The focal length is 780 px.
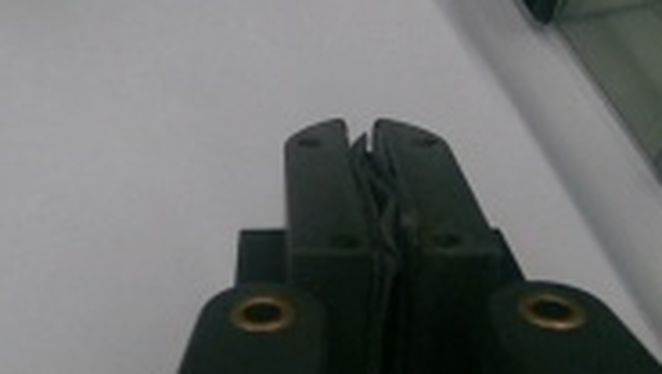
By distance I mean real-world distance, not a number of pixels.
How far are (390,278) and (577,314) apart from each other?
0.019 meters

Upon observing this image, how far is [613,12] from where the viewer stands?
168mm

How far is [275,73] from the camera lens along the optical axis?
0.182 metres

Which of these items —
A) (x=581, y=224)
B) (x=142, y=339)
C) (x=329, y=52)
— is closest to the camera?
(x=142, y=339)

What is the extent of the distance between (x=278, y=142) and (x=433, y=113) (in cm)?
3.6

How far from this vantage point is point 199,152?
16.9cm

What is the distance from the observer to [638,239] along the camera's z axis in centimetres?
16.6

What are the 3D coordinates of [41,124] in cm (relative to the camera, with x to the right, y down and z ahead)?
(-6.4, -1.4, 16.9)

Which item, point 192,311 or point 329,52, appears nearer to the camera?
point 192,311

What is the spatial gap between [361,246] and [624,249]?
102 millimetres

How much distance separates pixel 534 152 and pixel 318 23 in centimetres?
6.1

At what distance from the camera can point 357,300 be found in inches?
3.14

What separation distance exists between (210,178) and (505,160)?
6.5 cm

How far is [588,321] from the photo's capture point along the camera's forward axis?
0.072 meters

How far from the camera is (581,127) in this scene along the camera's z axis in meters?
0.181

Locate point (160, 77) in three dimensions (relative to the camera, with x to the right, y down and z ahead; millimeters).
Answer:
(-40, -26, 179)

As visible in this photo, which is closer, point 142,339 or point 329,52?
point 142,339

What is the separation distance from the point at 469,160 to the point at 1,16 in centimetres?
11.7

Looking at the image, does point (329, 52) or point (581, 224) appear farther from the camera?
point (329, 52)

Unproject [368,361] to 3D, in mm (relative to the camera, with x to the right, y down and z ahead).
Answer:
(4, 18, 82)

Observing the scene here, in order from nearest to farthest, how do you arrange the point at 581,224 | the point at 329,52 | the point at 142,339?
the point at 142,339, the point at 581,224, the point at 329,52

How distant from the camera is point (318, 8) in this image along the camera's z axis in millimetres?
195

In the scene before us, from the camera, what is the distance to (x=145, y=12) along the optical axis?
0.189 metres
